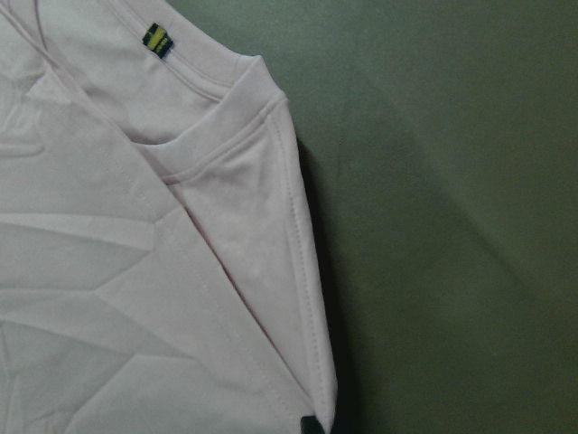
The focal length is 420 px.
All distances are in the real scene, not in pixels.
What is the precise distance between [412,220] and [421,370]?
7.2 centimetres

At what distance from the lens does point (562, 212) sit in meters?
0.191

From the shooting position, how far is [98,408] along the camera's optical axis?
225mm

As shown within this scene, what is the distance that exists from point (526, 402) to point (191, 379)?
0.162 meters

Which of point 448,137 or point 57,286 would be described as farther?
point 57,286

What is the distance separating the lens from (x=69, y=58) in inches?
8.91

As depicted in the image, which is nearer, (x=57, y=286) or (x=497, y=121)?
(x=497, y=121)

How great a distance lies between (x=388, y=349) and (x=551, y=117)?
13.2 cm

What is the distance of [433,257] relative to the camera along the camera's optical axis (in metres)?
0.200

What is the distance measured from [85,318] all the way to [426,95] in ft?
0.693

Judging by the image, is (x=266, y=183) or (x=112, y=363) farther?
(x=112, y=363)

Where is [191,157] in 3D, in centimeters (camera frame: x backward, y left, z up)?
(-21.6, 5.1, 3.0)

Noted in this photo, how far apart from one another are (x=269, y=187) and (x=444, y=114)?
90mm

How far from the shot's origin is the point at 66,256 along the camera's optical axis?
0.747 feet

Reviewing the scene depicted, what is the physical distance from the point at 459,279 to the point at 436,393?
0.056 metres

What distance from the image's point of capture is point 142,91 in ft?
0.723

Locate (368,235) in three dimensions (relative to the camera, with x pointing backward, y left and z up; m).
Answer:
(-0.204, -0.038, -0.010)

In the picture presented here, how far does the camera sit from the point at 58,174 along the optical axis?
228 mm

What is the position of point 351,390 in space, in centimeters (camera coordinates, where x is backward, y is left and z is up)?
(-20.6, -3.0, -8.6)

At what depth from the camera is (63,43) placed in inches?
8.92

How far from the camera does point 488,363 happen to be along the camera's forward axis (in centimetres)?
19.6
